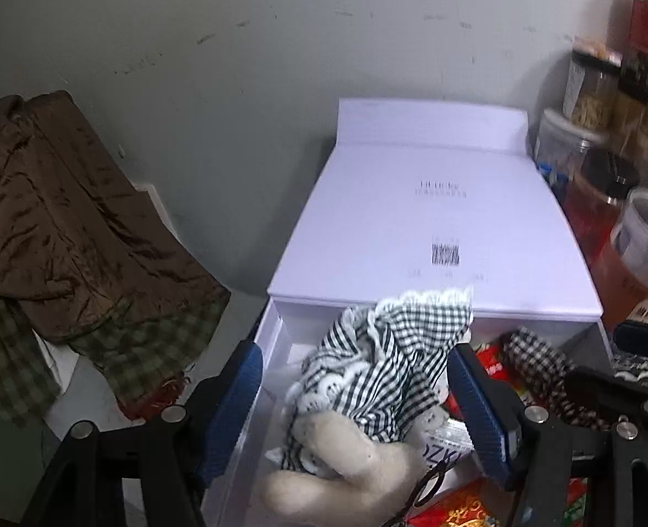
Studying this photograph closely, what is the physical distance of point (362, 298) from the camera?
201mm

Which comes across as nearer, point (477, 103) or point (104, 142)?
point (477, 103)

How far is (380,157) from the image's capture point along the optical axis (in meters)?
0.329

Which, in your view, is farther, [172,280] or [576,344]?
[172,280]

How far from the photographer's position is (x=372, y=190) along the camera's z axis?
28.4cm

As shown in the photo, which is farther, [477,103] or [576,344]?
[477,103]

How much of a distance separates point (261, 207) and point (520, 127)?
42.8 centimetres

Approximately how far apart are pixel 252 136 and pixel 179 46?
190 millimetres

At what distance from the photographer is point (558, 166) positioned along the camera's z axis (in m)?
0.273

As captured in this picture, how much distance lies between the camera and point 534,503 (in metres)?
0.042

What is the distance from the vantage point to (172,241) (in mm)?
645

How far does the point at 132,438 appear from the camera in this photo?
0.229 ft

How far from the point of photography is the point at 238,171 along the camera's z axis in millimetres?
536

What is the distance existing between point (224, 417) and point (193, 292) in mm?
609

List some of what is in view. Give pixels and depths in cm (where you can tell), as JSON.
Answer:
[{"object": "brown jacket", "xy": [56, 216]}, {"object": "black-and-white gingham dress", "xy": [386, 359], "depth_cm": 13.5}, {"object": "plush toy", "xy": [336, 469], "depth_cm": 10.2}, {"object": "open white box", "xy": [265, 342]}]

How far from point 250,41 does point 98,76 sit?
362 mm

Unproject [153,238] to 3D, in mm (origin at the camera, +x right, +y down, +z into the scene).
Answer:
(-345, -49, 621)

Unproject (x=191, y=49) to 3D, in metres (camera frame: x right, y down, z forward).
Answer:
(-0.200, -0.307, 0.393)
